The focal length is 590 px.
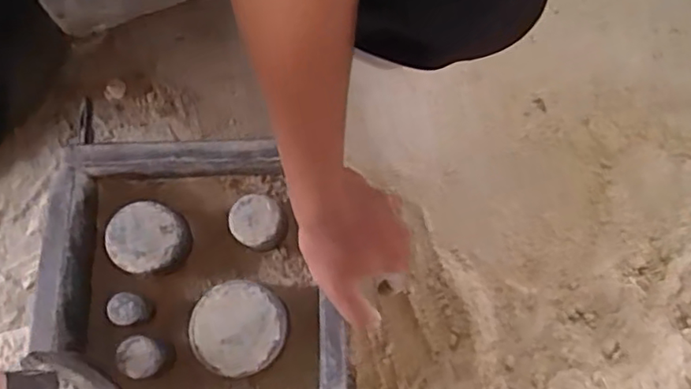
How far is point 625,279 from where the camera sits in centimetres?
58.5

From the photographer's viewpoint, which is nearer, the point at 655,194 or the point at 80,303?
the point at 80,303

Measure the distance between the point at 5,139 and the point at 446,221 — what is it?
0.47 metres

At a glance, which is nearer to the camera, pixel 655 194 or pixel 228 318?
pixel 228 318

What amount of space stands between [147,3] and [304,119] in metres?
0.38

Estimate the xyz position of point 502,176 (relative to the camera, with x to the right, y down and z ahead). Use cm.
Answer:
(17.3, -2.1, 63.8)

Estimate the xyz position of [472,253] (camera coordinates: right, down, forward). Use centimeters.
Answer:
(13.5, 6.1, 61.9)

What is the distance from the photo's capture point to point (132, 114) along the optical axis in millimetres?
663

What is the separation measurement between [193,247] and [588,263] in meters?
0.39

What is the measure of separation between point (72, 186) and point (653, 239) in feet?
1.82

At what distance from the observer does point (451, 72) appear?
0.67 metres

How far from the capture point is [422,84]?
666 millimetres

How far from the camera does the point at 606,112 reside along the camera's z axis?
25.30 inches

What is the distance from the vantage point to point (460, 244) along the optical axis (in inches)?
24.47

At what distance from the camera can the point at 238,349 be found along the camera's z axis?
0.49 m

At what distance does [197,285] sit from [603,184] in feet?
1.41

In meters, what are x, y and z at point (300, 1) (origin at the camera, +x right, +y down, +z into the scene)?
(-0.023, -0.099, 0.298)

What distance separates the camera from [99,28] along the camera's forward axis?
2.172 ft

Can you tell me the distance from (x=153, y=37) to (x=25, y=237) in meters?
0.25

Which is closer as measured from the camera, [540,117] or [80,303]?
[80,303]

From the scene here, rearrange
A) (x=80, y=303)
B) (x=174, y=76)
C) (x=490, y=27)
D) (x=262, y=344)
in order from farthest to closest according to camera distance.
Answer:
(x=174, y=76)
(x=80, y=303)
(x=262, y=344)
(x=490, y=27)

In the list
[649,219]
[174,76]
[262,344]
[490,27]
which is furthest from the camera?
[174,76]

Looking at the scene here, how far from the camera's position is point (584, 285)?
596 millimetres
